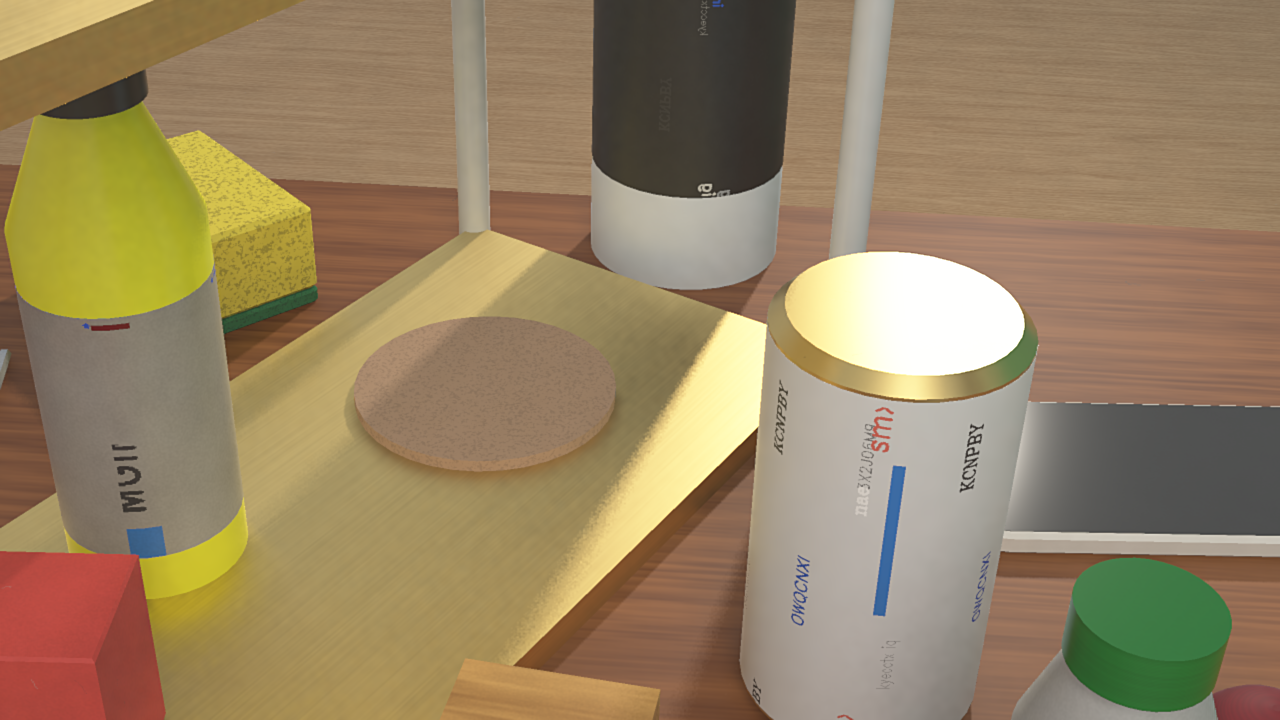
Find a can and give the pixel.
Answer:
(881, 487)

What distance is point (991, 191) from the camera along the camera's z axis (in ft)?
7.778

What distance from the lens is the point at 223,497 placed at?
18.89 inches

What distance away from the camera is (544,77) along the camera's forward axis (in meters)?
2.665

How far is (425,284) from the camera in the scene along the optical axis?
0.634m

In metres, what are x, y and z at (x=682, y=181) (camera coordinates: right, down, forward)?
(0.016, -0.067, 0.632)

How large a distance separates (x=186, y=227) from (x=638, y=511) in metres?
0.166

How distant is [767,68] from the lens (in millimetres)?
619

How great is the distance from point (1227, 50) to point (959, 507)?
2.659 meters

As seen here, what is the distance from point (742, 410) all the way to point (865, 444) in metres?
0.176

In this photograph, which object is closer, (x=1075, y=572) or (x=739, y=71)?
(x=1075, y=572)

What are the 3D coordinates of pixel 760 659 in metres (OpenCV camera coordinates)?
(0.032, 0.080, 0.451)

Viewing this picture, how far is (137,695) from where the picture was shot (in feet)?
1.361

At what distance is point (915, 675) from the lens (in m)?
0.432

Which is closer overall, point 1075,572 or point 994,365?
point 994,365

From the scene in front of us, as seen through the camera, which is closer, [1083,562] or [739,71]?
[1083,562]

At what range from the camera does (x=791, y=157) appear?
244.5 cm

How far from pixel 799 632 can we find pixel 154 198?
19.8cm
